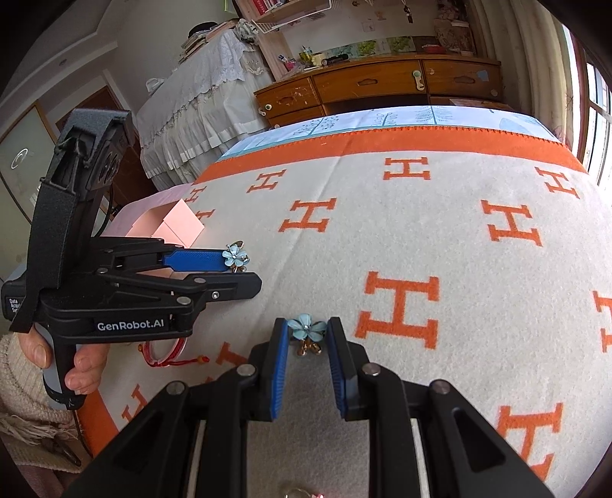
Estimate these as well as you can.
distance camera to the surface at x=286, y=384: 118 millimeters.
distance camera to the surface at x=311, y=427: 98 millimeters.
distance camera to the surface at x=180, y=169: 1501 millimeters.
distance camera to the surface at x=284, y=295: 159 millimeters.
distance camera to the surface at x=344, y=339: 99 millimeters.
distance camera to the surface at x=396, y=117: 300 millimeters.
